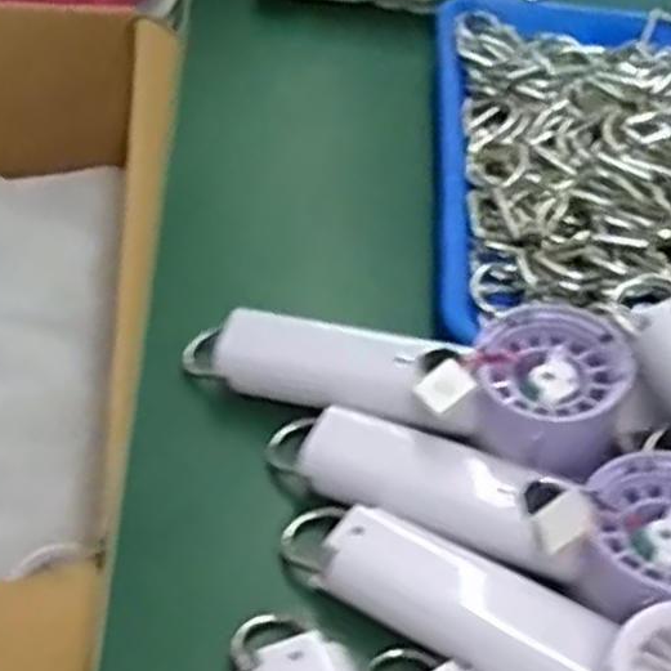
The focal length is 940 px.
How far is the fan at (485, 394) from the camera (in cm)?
41.4
